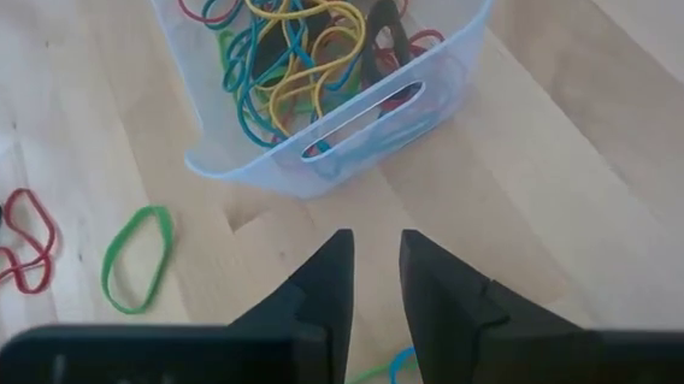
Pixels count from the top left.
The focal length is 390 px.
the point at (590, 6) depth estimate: 20.6 centimetres
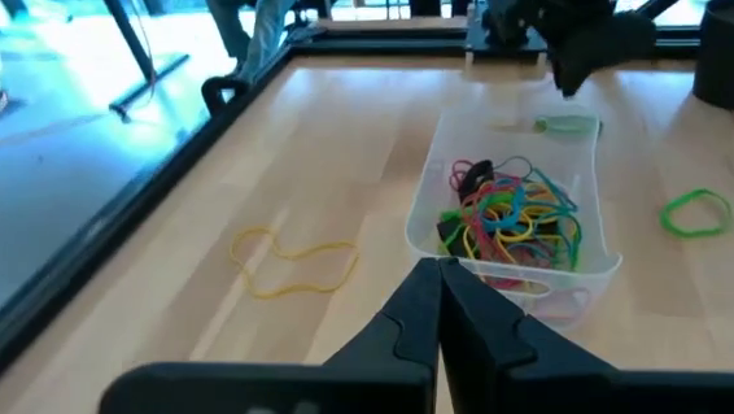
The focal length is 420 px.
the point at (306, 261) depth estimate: 38.8 centimetres
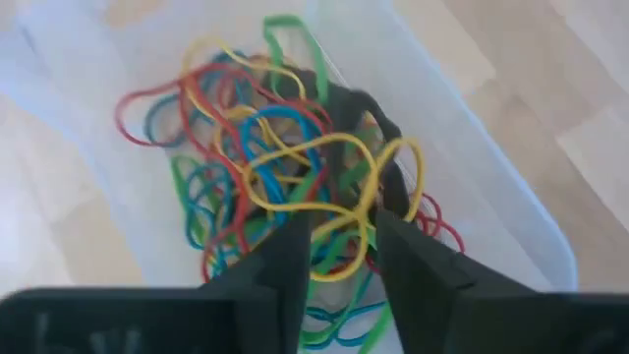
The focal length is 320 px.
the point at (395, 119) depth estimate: 18.6 centimetres
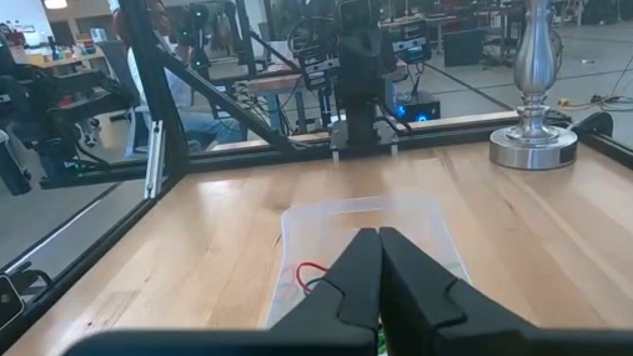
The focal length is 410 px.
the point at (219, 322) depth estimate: 36.7 centimetres
